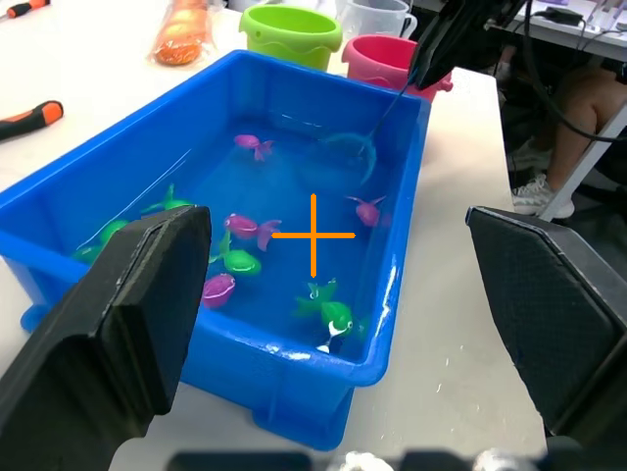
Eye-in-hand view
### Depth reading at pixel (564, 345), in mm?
approx. 64 mm

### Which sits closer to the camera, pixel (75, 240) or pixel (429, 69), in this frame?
pixel (75, 240)

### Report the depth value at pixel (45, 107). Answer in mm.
approx. 363 mm

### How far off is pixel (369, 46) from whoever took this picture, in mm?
approx. 445 mm

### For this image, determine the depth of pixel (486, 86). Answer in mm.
approx. 645 mm

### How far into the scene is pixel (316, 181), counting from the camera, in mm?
approx. 347 mm

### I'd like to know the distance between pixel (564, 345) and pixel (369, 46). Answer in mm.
approx. 449 mm

